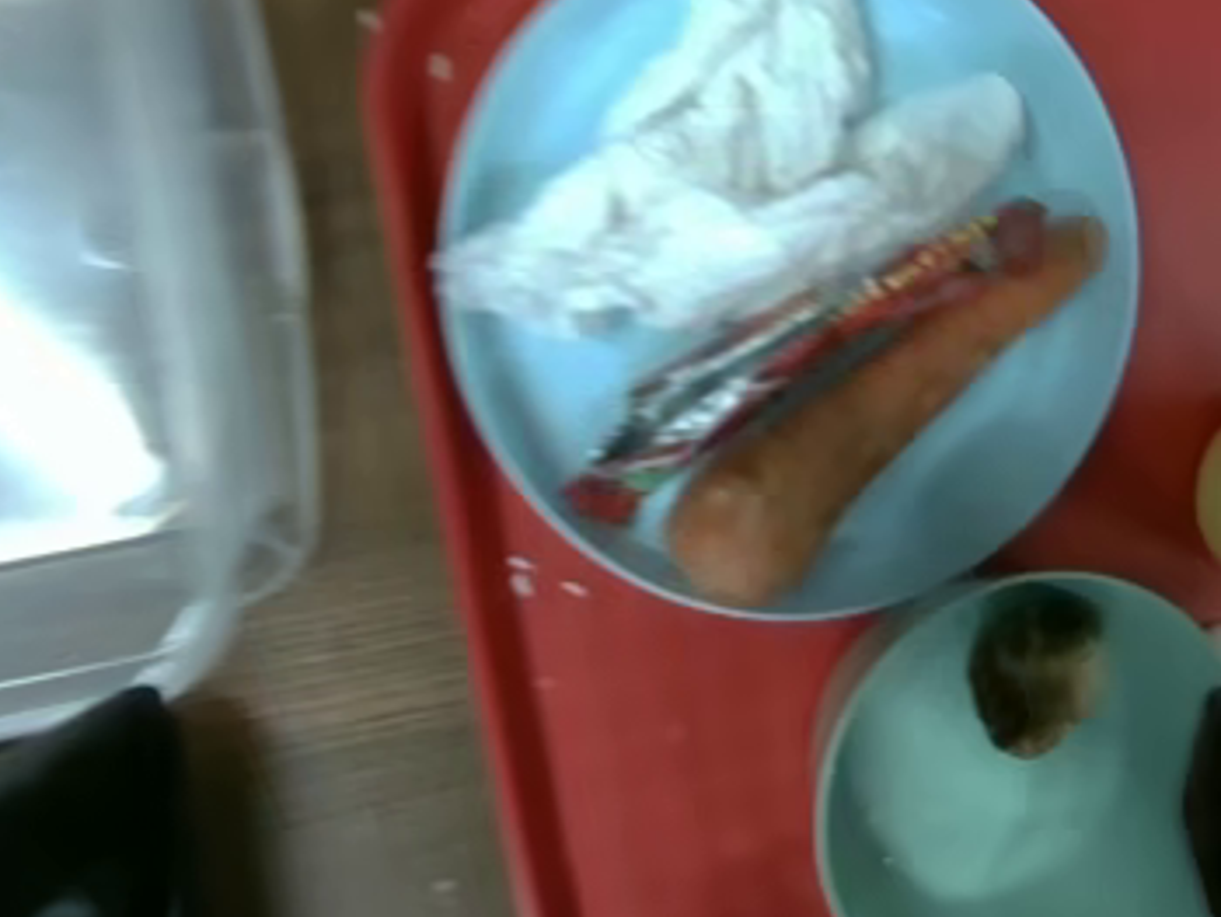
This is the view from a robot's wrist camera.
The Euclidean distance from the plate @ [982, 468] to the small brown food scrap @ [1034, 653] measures 0.05 metres.
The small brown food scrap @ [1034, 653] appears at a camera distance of 0.30 metres.
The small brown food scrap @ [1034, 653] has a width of 0.03 metres.
